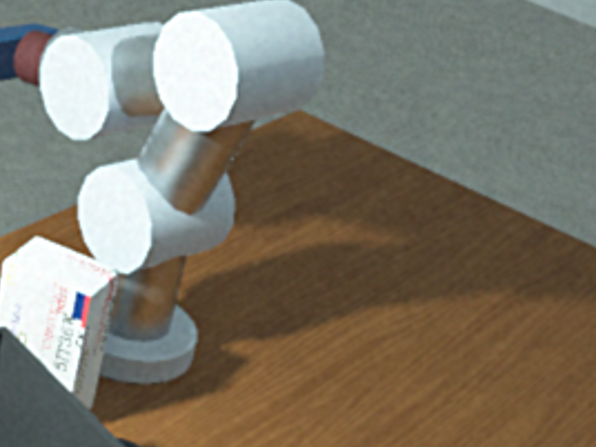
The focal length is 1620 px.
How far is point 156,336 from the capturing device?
1.640m

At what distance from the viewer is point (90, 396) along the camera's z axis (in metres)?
1.555

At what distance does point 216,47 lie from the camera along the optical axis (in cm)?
142.9

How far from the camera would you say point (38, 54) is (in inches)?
66.47

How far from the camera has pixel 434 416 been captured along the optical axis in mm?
1706

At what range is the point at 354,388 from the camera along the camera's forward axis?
1.719 meters

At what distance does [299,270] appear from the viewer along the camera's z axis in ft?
6.303

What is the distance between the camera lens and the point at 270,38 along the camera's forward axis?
1.453m

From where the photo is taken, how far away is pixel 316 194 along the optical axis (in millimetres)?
2113
